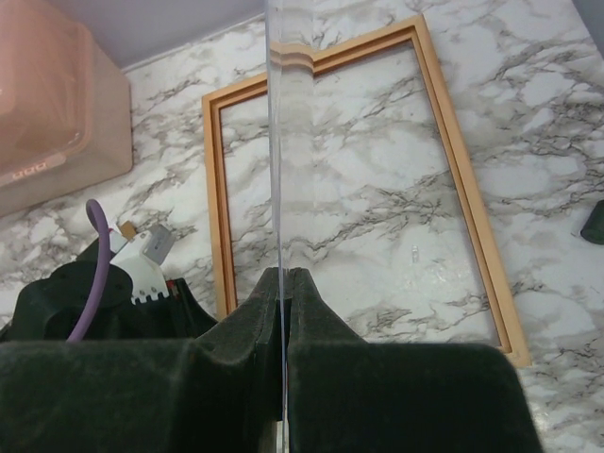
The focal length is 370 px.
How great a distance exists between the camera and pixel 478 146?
0.451 meters

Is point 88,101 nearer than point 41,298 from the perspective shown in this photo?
No

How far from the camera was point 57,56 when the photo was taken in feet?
1.563

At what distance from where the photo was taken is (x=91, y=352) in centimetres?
3.4

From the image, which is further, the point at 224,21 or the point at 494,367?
the point at 224,21

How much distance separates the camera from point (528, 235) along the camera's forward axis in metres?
0.411

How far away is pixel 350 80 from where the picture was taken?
0.523 meters

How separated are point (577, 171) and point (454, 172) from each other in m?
0.131

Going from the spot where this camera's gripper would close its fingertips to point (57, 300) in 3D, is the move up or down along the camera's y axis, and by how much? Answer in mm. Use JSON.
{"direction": "down", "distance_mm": 29}

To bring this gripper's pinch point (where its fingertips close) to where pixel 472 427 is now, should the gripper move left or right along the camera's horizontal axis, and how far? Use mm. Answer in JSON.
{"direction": "right", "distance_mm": 20}

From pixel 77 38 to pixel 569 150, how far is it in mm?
662

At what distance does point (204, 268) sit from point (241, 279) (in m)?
0.059

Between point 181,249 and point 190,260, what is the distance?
0.074 feet

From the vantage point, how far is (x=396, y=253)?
1.462 ft

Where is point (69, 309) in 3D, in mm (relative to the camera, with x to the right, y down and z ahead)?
(-160, 55, 249)

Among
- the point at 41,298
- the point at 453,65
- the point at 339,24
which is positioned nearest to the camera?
the point at 41,298

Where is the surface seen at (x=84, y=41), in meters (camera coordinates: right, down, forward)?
(-0.315, -0.268, 0.524)

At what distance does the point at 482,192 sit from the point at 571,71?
0.614 ft

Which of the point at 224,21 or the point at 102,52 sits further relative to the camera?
the point at 224,21

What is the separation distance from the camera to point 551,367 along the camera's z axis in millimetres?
374

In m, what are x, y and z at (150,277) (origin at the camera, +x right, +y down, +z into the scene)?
(-0.151, 0.049, 0.363)

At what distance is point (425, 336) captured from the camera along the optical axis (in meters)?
0.413

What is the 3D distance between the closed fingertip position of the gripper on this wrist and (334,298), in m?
0.313

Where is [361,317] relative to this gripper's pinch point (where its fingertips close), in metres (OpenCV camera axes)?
(0.074, 0.085, 0.289)

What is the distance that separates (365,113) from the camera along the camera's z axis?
50.4 cm

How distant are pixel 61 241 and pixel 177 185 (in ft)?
0.726

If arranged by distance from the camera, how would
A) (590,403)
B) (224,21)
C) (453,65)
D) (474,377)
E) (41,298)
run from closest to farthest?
1. (474,377)
2. (41,298)
3. (590,403)
4. (453,65)
5. (224,21)
